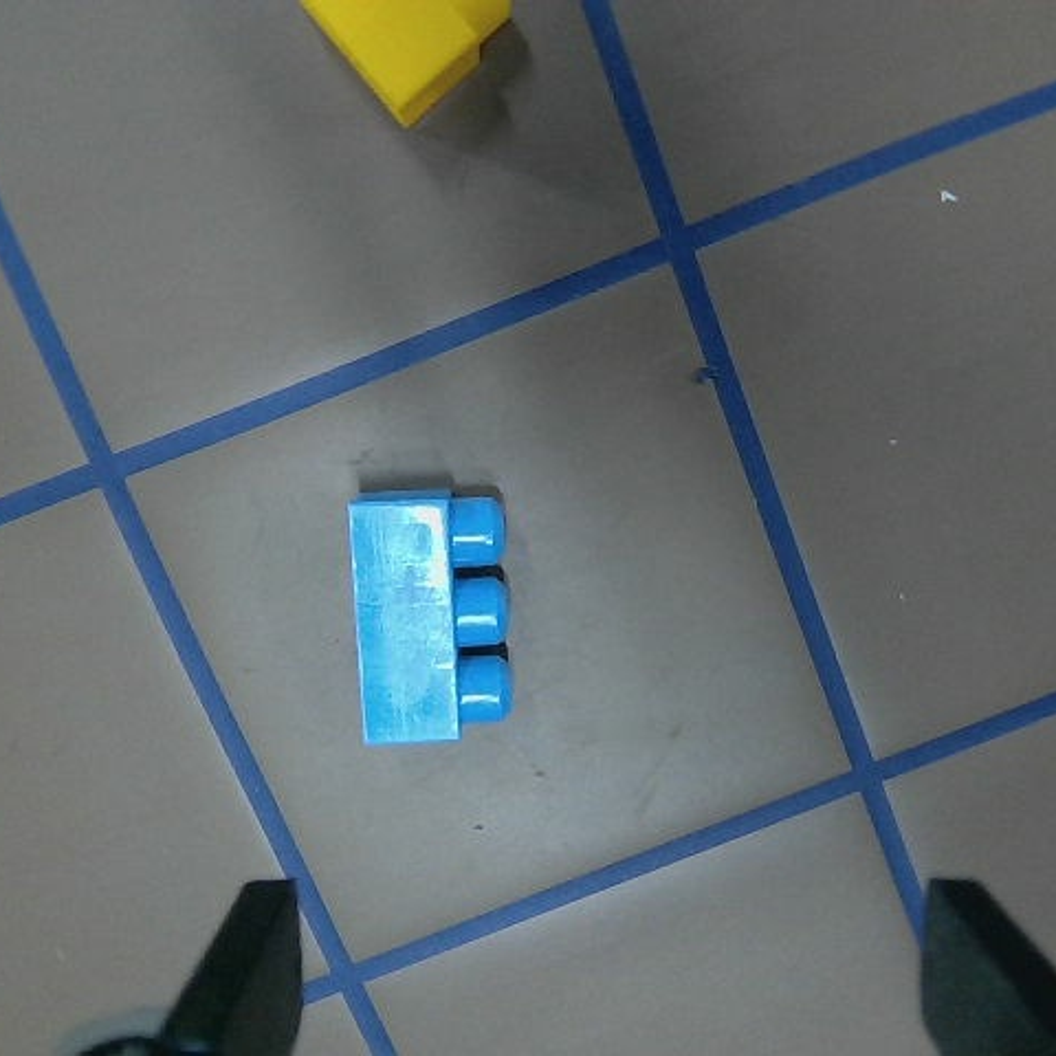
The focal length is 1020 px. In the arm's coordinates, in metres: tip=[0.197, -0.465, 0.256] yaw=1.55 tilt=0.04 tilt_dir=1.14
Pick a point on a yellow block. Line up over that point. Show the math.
Yellow block: pixel (412, 49)
Going straight down, the gripper lands at: (550, 592)
Gap right in the image ≈ -0.044 m
Gap up in the image ≈ 0.199 m
Image right, in the arm's axes = (cos(yaw), sin(yaw)) = (cos(1.55), sin(1.55)) = (0.021, 1.000)
Image up, in the arm's axes = (-sin(yaw), cos(yaw)) = (-1.000, 0.021)
Move = gap right · image right + gap up · image up = -0.044 · (0.021, 1.000) + 0.199 · (-1.000, 0.021) = (-0.200, -0.040) m
Goal = tip + move = (0.197, -0.465) + (-0.200, -0.040) = (-0.003, -0.505) m
Length of the move = √((-0.200)² + (-0.040)²) = 0.204 m
Already lined up (within 0.02 m)? 0.204 ≥ 0.02, so no
